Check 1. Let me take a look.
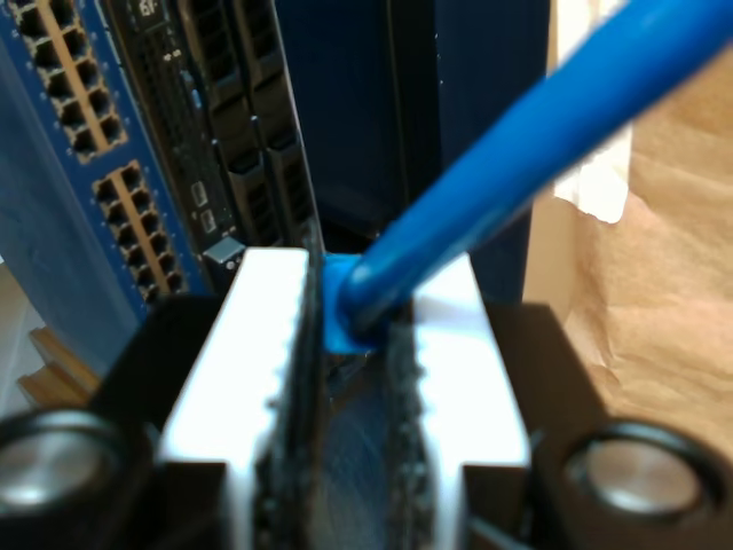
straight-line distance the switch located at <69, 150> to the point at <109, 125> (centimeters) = 2.2
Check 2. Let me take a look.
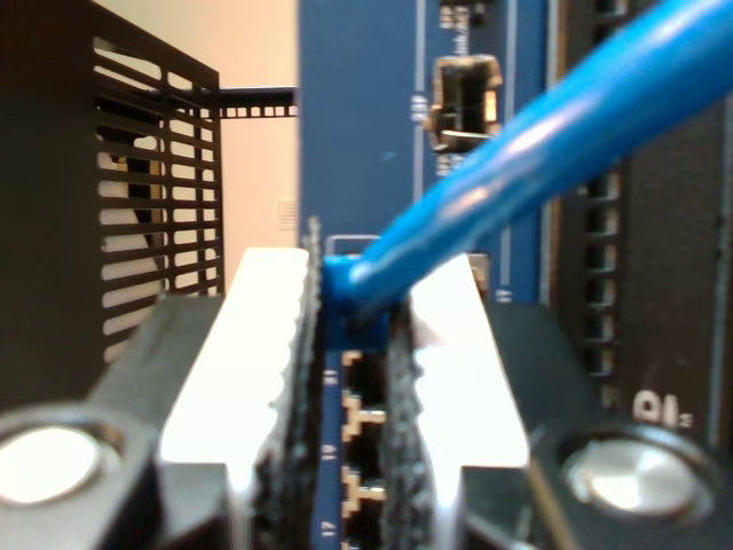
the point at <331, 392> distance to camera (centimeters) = 13.5
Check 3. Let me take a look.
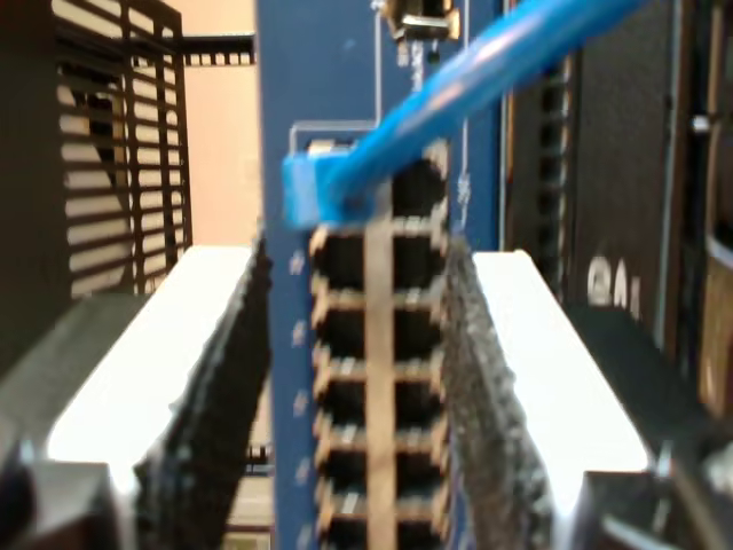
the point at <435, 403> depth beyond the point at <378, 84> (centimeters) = 2.0
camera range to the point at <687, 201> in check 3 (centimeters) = 11.8
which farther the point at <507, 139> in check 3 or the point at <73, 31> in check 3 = point at <73, 31> in check 3
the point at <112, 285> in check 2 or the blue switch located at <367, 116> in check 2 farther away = point at <112, 285> in check 2
